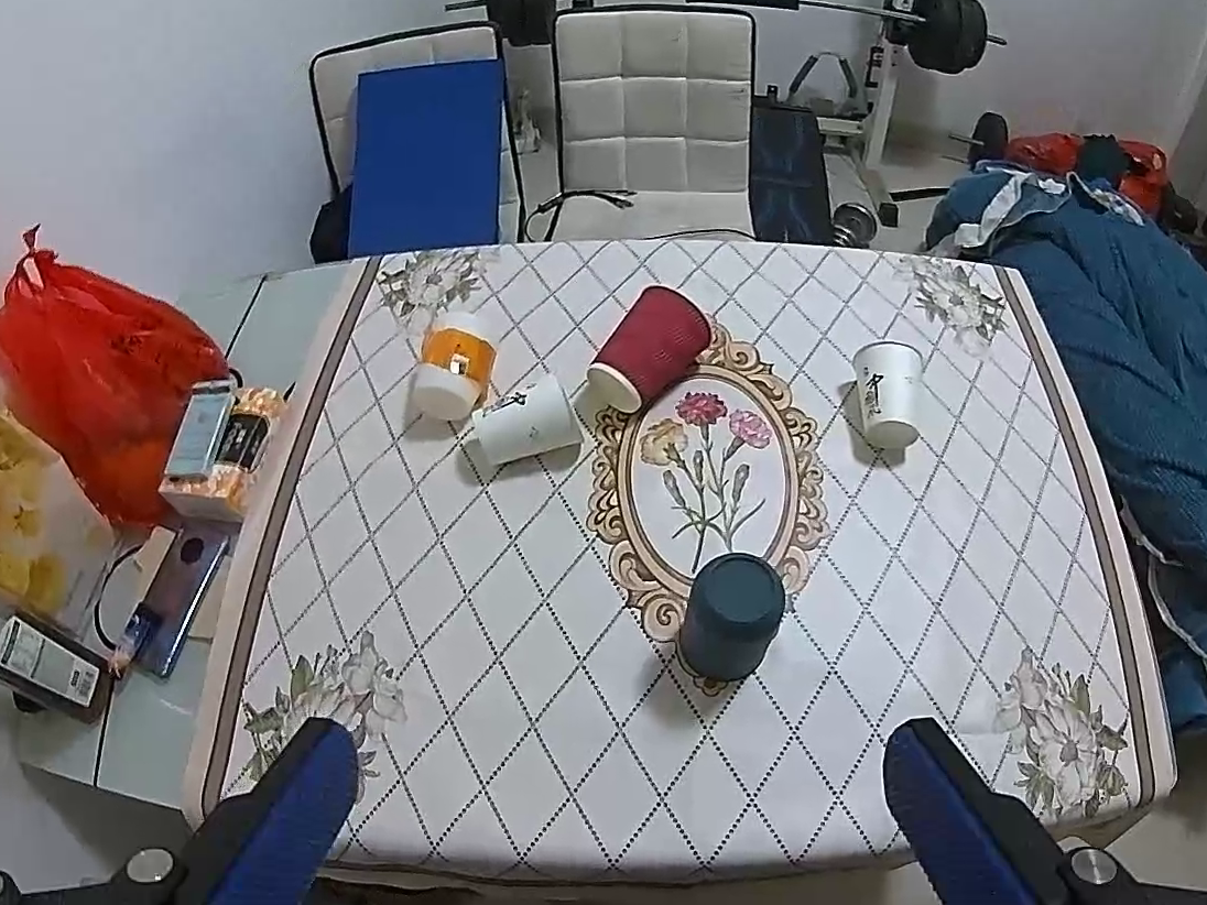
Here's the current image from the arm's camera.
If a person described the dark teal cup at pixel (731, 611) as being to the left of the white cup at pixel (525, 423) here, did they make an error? yes
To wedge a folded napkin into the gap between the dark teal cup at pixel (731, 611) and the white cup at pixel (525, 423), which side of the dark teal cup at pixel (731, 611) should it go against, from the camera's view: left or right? left
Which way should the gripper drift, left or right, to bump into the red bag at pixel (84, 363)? left
